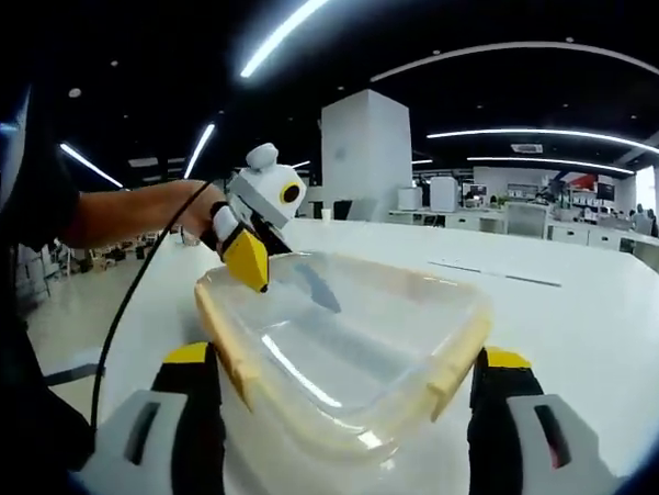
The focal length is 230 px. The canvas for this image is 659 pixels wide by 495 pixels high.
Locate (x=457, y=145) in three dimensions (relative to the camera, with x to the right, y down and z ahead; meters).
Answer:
(3.239, -2.646, 4.869)

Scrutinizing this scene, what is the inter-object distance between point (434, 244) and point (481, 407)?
2.229ft

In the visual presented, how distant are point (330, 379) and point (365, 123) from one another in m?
3.43

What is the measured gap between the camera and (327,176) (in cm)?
377.9

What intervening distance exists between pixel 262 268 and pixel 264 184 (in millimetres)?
113

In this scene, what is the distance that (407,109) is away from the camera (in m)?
3.41

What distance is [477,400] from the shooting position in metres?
0.06

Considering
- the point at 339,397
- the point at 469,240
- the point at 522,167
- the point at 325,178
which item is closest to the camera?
the point at 339,397

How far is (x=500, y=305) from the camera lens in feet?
0.80

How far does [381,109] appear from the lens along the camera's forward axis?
3006 millimetres

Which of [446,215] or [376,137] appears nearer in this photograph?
[446,215]

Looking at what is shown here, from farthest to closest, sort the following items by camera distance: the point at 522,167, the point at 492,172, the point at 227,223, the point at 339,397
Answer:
the point at 492,172 > the point at 522,167 > the point at 227,223 > the point at 339,397

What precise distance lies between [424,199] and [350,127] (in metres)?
1.57

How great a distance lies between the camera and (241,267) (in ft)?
0.49

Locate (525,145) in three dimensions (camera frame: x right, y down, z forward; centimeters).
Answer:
(506.5, -272.7, 397.8)

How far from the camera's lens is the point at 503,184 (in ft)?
16.32

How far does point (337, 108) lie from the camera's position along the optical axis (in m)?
3.37

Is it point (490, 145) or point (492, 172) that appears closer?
point (490, 145)

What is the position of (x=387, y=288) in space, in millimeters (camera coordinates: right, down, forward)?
(49, 34, 189)

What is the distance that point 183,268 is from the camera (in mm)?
510

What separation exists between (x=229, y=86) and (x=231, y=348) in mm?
3838

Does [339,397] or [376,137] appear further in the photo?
[376,137]

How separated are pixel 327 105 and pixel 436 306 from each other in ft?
13.86
